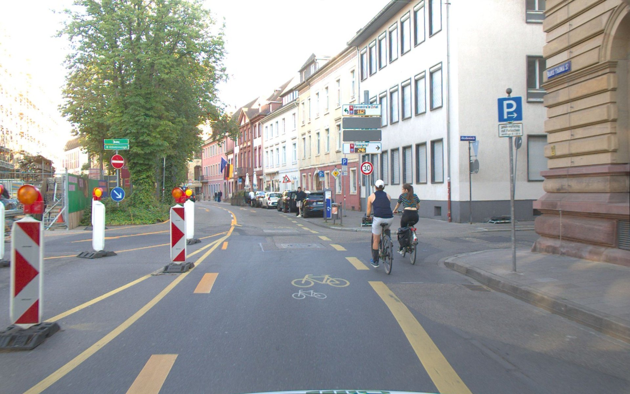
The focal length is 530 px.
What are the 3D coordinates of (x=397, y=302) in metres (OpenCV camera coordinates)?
(1.09, 1.47, 7.49)

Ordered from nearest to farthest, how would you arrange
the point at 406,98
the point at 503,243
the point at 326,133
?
1. the point at 503,243
2. the point at 406,98
3. the point at 326,133

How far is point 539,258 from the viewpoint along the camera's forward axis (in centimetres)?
1064

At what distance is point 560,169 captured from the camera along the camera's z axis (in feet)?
37.6

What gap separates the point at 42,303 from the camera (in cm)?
531

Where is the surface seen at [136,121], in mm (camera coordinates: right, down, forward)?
(-8631, -3221, 24903)

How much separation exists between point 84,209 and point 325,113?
25.0 meters

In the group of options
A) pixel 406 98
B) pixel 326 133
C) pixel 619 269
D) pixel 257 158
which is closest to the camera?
pixel 619 269

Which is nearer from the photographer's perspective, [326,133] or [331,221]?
[331,221]

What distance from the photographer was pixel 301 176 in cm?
5448

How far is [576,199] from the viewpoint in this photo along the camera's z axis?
35.3ft

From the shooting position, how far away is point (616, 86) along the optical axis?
32.1 feet

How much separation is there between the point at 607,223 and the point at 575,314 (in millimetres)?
3717

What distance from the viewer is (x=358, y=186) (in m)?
38.3

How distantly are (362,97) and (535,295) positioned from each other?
1193 inches

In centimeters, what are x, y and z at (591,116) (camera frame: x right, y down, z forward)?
(530, -145, 1036)

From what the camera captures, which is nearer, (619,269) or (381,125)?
(619,269)

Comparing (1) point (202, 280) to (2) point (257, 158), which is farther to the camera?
(2) point (257, 158)

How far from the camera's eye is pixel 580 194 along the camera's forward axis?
35.2 feet

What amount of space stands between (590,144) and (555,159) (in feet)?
4.46

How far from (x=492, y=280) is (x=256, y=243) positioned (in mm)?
8104

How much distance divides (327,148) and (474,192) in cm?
2307

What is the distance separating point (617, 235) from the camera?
31.2 ft
